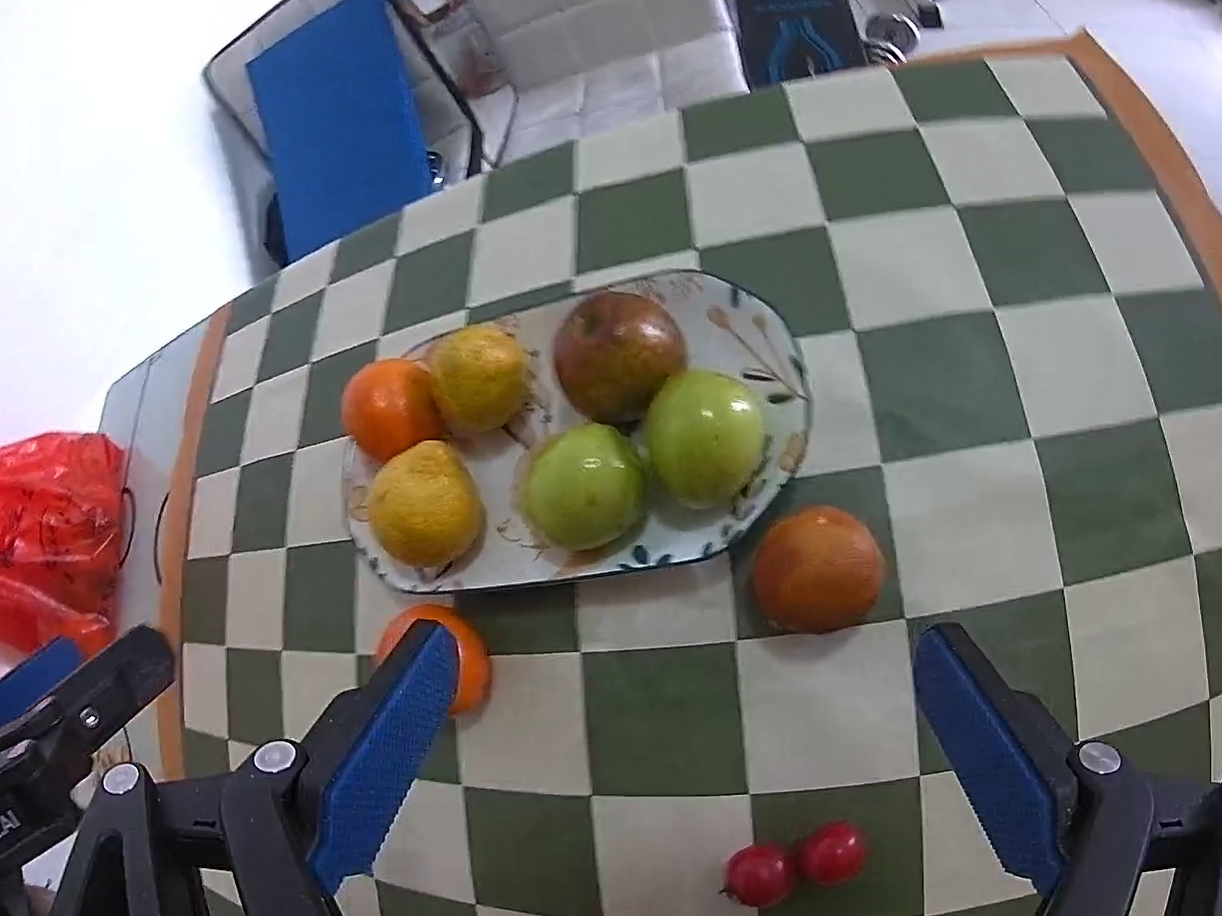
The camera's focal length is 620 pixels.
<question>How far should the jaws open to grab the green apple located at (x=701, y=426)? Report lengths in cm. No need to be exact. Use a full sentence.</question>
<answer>The estimated width of the green apple located at (x=701, y=426) is 5 centimeters.</answer>
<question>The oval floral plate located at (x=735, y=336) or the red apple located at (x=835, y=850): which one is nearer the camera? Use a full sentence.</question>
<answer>In this photo, of the oval floral plate located at (x=735, y=336) and the red apple located at (x=835, y=850), the one closer to the camera is the red apple.</answer>
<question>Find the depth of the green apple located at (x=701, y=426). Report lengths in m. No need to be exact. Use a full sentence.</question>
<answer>In this image, the depth of the green apple located at (x=701, y=426) is roughly 0.26 meters.</answer>
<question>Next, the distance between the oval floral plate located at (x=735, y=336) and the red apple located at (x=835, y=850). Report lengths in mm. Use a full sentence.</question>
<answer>The red apple located at (x=835, y=850) lies at a distance from the oval floral plate located at (x=735, y=336) of about 252 millimeters.</answer>
